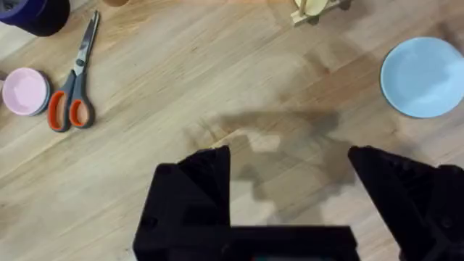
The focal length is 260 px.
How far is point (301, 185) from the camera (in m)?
0.394
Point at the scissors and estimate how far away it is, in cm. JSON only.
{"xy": [71, 111], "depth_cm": 43.1}
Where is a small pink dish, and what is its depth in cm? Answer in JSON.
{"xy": [26, 86], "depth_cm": 44.4}
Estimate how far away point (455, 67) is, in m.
0.367
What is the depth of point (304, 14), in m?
0.390
